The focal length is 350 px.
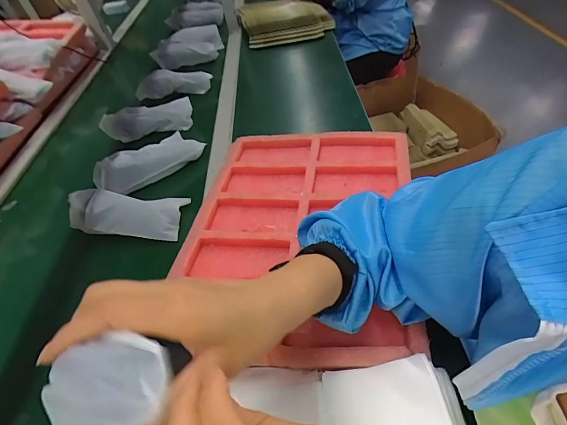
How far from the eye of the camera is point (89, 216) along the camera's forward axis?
581 mm

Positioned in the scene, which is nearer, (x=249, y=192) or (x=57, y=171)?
(x=249, y=192)

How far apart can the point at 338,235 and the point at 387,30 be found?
126.0 centimetres

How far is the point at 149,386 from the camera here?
0.614 feet

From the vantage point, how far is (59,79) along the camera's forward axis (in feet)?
3.15

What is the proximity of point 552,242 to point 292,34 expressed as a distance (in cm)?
109.6

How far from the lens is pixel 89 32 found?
1163 mm

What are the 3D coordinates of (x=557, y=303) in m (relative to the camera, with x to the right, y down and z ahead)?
(0.156, 0.052, 0.182)

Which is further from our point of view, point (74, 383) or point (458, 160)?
point (458, 160)

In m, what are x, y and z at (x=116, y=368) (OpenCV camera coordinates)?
(-0.085, 0.080, 0.190)

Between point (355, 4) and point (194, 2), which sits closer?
point (355, 4)

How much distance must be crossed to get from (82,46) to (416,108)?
1.16m

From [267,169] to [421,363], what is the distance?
0.40 metres

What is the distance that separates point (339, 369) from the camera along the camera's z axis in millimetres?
373

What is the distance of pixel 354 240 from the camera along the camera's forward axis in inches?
13.64

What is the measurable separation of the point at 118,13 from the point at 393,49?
109.6 cm

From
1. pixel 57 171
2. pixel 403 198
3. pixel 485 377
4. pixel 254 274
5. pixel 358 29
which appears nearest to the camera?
pixel 485 377

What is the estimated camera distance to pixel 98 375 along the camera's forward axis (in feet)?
0.62

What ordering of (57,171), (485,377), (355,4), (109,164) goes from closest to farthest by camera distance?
(485,377) → (109,164) → (57,171) → (355,4)

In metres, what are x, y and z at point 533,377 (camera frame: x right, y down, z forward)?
(0.164, 0.108, 0.211)

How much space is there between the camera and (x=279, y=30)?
110.5 centimetres

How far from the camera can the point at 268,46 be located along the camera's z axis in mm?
1111

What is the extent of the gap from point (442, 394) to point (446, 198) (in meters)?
0.19
